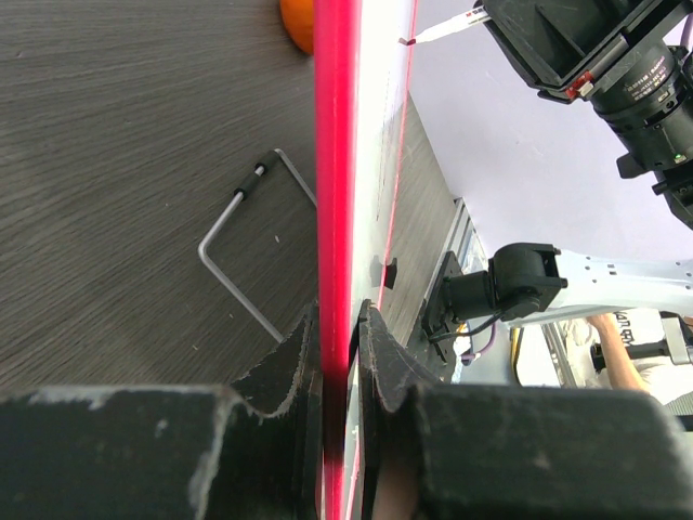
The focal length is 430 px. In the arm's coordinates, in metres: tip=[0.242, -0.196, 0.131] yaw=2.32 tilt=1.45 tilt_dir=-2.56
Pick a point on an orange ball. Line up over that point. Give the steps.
Orange ball: pixel (297, 26)
Spot straight below the gripper: (144, 365)
Gap right in the picture ≈ 0.067 m
Gap up in the picture ≈ 0.336 m
Picture right, in the arm's axes = (cos(yaw), sin(yaw)) = (cos(2.32), sin(2.32)) = (-0.681, 0.732)
Picture up, in the arm's axes = (-sin(yaw), cos(yaw)) = (-0.732, -0.681)
Move = gap right * picture right + gap up * picture up = 0.067 * (-0.681, 0.732) + 0.336 * (-0.732, -0.681) = (-0.292, -0.180) m
New position = tip + move = (0.242, -0.196) + (-0.292, -0.180) = (-0.050, -0.376) m
Distance to move = sqrt((-0.292)^2 + (-0.180)^2) = 0.343 m
Lined up already (within 0.02 m)? 0.343 >= 0.02, so no
